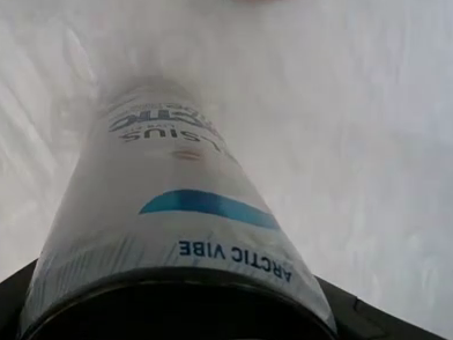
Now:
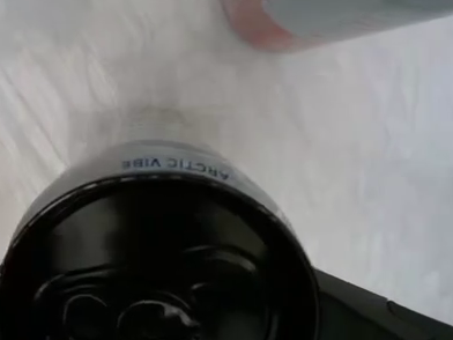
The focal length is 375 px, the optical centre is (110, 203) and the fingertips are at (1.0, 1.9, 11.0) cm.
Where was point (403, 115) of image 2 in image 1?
[390, 75]
